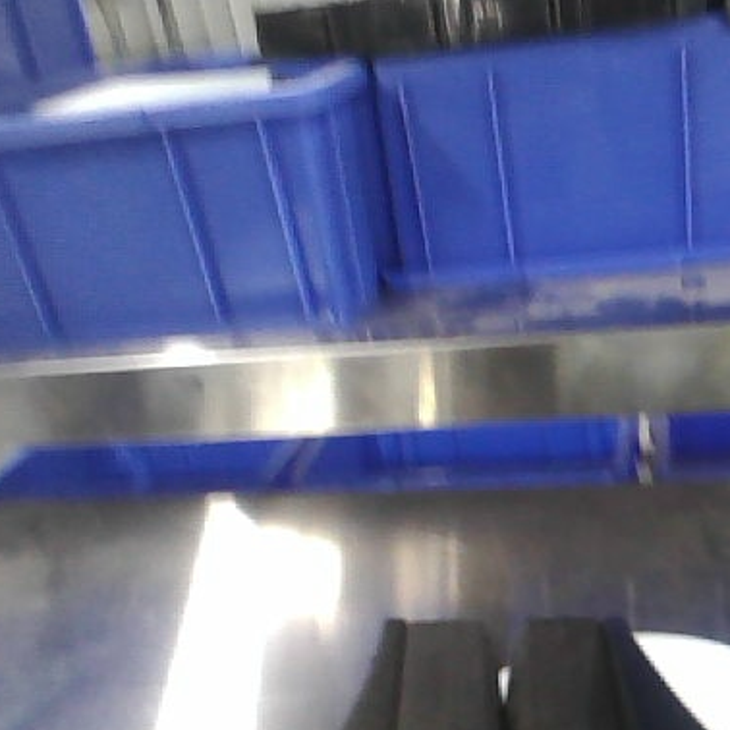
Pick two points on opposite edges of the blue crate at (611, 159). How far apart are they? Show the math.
Physical size ≈ 16.5 cm
Edge pixels: (598, 36), (623, 266)
Size in pixels = √((623 − 598)² + (266 − 36)²) = 231 px
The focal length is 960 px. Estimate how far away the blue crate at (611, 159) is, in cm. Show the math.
Depth = focal length × physical size / size in pixels = 960 × 16.5 / 231 = 68.6 cm
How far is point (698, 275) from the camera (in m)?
0.693
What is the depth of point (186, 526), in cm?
63.5
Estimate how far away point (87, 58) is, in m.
0.978
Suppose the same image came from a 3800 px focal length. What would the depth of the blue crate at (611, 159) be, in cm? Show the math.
Depth = focal length × physical size / size in pixels = 3800 × 16.5 / 231 = 271.4 cm
